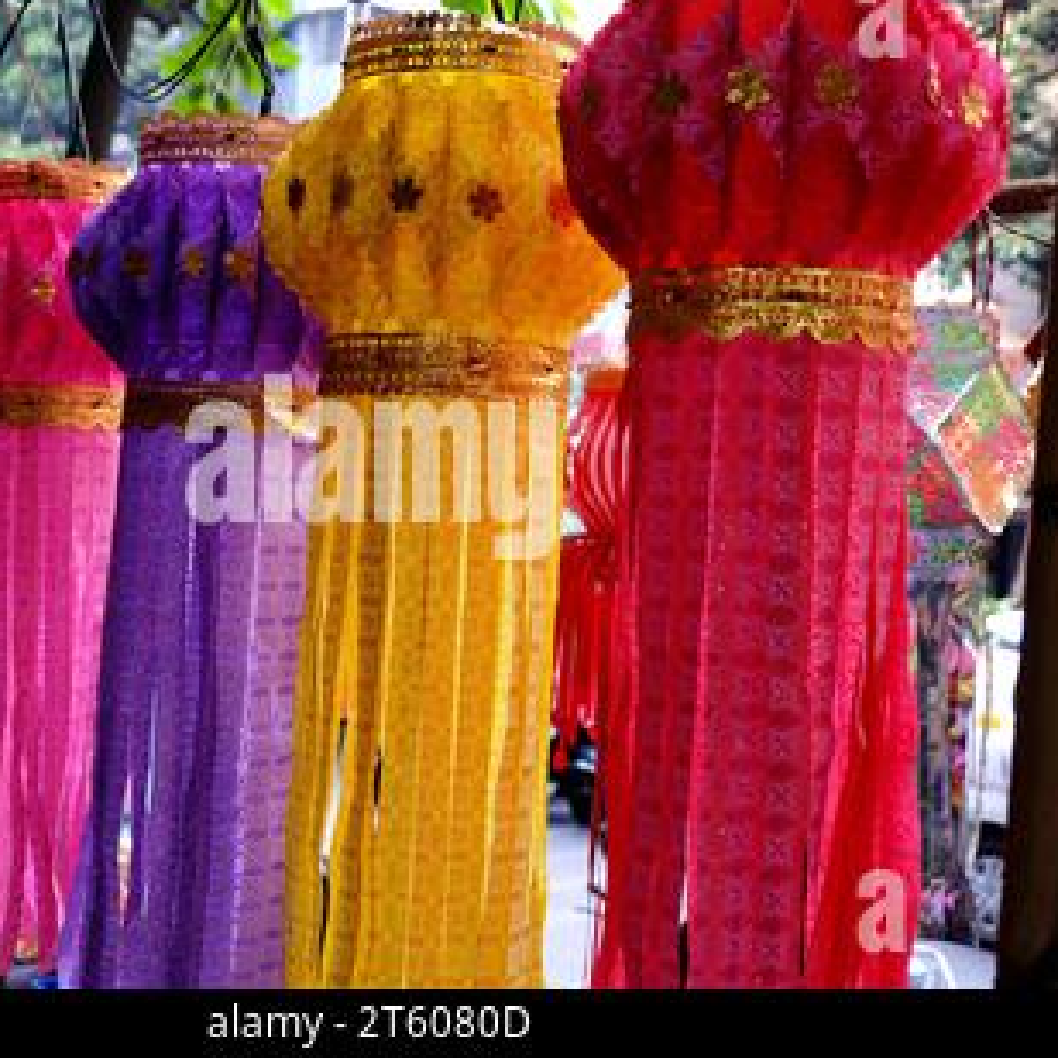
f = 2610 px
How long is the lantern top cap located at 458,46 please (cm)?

I make the lantern top cap located at 458,46 about 17 centimetres.

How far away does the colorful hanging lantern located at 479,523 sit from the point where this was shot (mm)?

I'd say 2016 millimetres.

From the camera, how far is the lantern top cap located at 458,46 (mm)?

Looks like 1965 millimetres.

